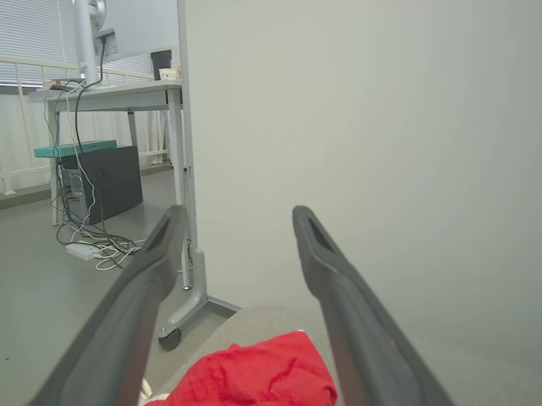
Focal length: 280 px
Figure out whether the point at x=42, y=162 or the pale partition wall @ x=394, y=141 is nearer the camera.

the pale partition wall @ x=394, y=141

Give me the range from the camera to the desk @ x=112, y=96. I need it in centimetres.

109.0 cm

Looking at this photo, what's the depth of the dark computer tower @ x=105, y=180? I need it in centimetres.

174.8 cm

